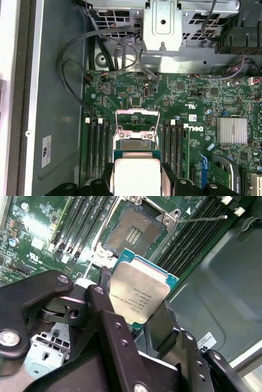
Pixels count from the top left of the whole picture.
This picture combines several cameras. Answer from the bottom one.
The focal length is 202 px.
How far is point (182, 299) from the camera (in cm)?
26.0
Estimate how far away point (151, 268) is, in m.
0.144
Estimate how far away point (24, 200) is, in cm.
21.9
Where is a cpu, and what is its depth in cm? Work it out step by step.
Location: (139, 294)
Opposite edges: (111, 276), (160, 304)
Size in pixels = √((160 − 111)² + (304 − 276)²) = 56 px
Physical size ≈ 4.2 cm
Depth = focal length × physical size ÷ size in pixels = 202 × 4.2 ÷ 56 = 15.2 cm
